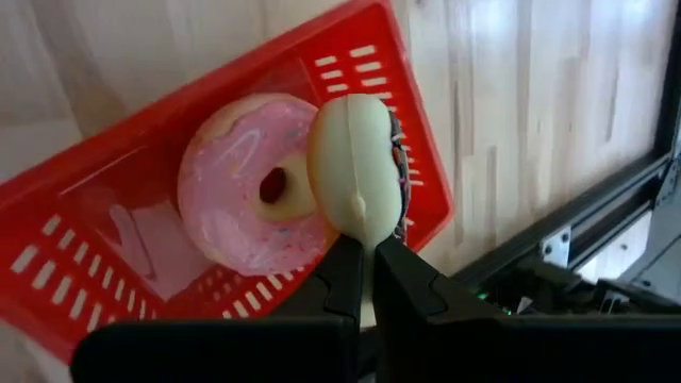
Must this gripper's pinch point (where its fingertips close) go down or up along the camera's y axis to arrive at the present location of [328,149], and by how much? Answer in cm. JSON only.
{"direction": "up", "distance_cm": 2.9}

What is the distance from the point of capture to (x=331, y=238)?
0.335 ft

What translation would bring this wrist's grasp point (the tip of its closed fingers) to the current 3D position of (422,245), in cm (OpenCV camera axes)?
(3.0, 0.9, 5.8)

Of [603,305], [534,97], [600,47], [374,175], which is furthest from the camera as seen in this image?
[600,47]

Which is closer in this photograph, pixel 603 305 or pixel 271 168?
pixel 271 168

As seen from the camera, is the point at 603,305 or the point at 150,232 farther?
the point at 603,305

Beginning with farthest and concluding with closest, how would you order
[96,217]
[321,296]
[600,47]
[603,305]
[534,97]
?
[600,47]
[534,97]
[603,305]
[96,217]
[321,296]

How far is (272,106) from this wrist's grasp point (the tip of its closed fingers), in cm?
6.8

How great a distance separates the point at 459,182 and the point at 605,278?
0.12 metres

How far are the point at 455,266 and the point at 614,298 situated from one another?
10.5cm

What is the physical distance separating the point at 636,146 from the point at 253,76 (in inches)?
20.06

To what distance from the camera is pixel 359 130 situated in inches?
3.76

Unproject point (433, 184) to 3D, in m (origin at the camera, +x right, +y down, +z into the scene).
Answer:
(0.045, -0.002, 0.165)

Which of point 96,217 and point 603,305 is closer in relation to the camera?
point 96,217

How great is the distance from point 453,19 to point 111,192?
221 millimetres

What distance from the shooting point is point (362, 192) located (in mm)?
93

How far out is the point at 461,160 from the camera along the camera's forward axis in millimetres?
261

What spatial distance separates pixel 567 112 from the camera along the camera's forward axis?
0.33 meters

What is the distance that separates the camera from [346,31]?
0.470ft

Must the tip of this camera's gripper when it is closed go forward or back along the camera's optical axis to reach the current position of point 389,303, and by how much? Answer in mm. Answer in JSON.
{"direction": "back", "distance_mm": 32}

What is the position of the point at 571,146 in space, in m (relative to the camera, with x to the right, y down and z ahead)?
(0.237, -0.043, 0.349)

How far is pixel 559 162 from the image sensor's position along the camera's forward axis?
0.34m

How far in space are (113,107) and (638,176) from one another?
54.2 centimetres

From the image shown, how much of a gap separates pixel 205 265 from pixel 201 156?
0.217 feet

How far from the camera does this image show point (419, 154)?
0.16 metres

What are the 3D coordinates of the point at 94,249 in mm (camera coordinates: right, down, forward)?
(-99, 25, 139)

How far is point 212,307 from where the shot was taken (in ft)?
0.56
